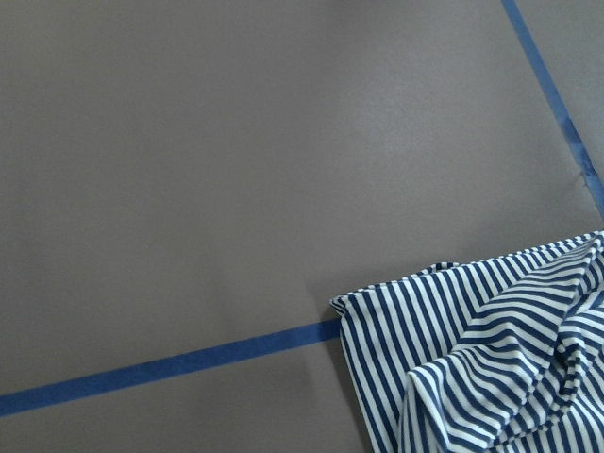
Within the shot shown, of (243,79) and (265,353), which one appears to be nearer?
(265,353)

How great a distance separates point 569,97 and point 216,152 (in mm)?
228

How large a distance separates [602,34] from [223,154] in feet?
0.896

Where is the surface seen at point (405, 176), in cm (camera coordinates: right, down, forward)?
(6.1, -3.1, 25.9)

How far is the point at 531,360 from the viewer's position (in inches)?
8.32

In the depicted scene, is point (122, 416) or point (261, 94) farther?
point (261, 94)

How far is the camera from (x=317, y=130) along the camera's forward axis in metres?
0.265

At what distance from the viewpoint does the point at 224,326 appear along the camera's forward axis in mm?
228

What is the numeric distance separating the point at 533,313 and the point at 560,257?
0.145 feet

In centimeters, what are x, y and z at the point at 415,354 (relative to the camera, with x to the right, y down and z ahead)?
(5.8, 6.4, 22.3)

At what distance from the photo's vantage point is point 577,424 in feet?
0.704

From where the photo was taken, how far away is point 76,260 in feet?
0.767

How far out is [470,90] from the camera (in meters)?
0.280

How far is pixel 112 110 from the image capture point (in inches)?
10.29

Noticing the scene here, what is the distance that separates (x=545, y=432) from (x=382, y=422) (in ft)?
0.265

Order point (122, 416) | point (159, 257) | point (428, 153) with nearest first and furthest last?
point (122, 416)
point (159, 257)
point (428, 153)

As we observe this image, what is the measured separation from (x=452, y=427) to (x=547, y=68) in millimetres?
235

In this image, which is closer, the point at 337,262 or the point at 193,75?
the point at 337,262

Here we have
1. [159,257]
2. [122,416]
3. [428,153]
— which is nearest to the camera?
[122,416]

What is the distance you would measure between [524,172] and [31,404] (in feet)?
0.970

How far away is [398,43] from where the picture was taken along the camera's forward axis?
287 millimetres

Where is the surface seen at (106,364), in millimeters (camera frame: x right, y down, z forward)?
(-98, 68, 219)

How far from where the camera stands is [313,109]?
269 millimetres
